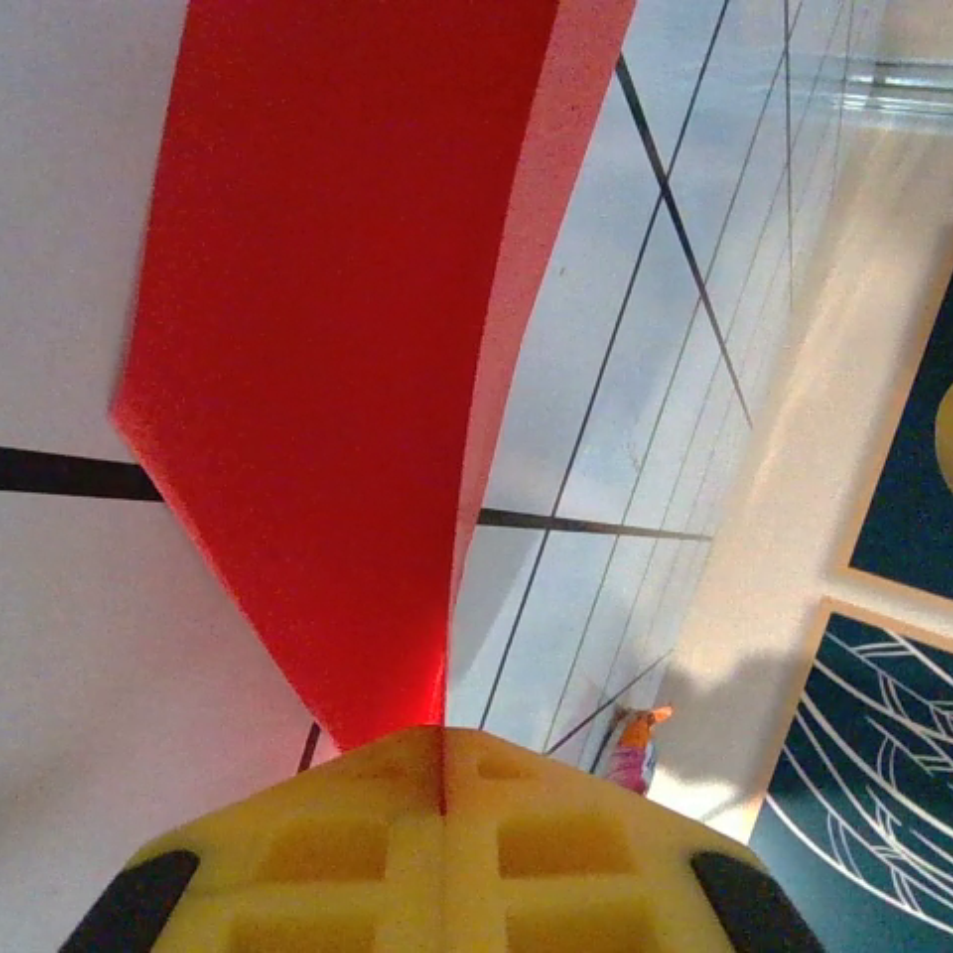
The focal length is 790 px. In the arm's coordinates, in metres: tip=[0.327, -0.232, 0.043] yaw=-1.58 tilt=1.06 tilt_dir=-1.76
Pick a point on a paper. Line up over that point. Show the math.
Paper: pixel (348, 338)
Going straight down, the gripper lands at: (218, 659)
Gap right in the picture ≈ 0.012 m
Gap up in the picture ≈ 0.047 m
Picture right, in the arm's axes = (cos(yaw), sin(yaw)) = (cos(-1.58), sin(-1.58)) = (-0.009, -1.000)
Picture up, in the arm's axes = (-sin(yaw), cos(yaw)) = (1.000, -0.009)
Move = gap right * picture right + gap up * picture up = 0.012 * (-0.009, -1.000) + 0.047 * (1.000, -0.009) = (0.047, -0.012) m
New position = tip + move = (0.327, -0.232) + (0.047, -0.012) = (0.374, -0.244) m
Length of the move = sqrt(0.047^2 + (-0.012)^2) = 0.049 m
Lined up before the move (within 0.02 m)? 0.049 >= 0.02, so no
